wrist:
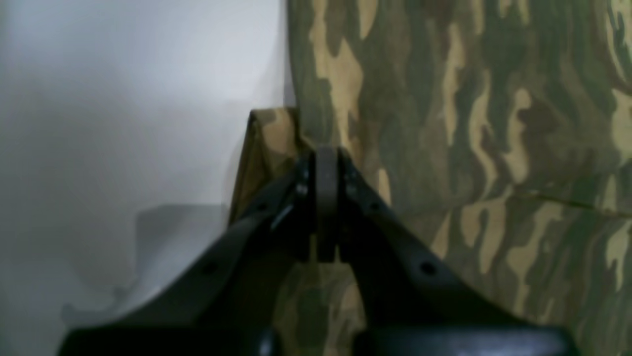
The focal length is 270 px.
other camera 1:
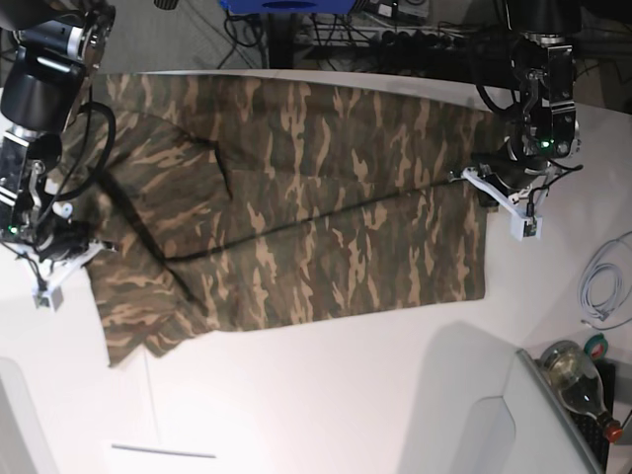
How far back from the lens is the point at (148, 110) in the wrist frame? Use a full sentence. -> The range from the camera to the point at (148, 110) in the wrist frame is 14.2 cm.
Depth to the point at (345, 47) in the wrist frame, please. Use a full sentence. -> From where the picture was taken, the point at (345, 47) in the wrist frame is about 13.8 cm away.
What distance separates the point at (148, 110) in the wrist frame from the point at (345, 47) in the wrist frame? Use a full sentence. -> Measured in 3D, the distance from the point at (148, 110) in the wrist frame to the point at (345, 47) in the wrist frame is 10.9 cm.
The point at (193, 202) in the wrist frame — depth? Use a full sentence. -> The depth at the point at (193, 202) in the wrist frame is 14.6 cm.
